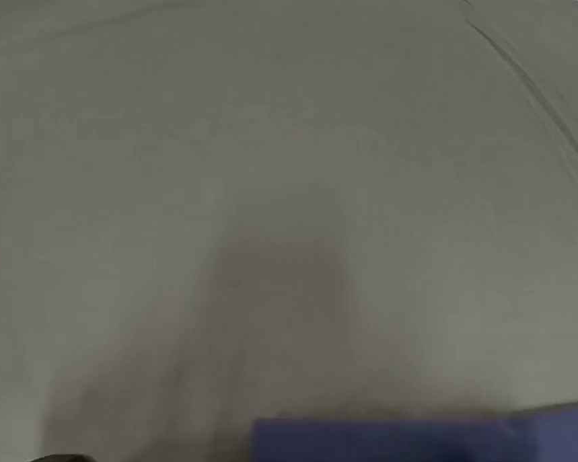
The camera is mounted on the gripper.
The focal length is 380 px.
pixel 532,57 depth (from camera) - 11 inches
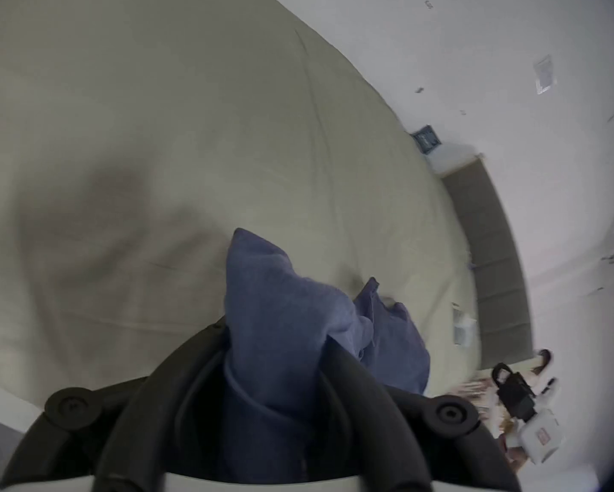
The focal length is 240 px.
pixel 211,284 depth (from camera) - 7 inches
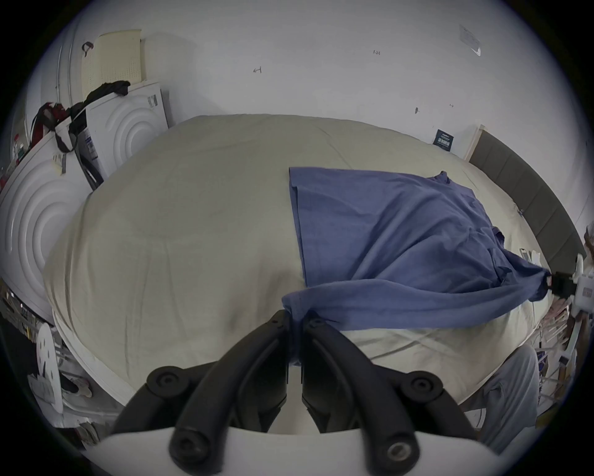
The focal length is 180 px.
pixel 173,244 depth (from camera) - 9 inches
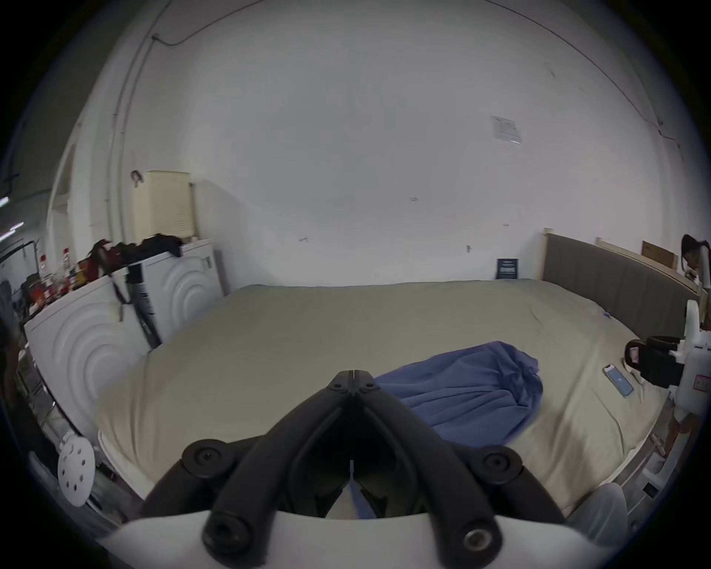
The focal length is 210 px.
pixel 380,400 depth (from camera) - 3 inches
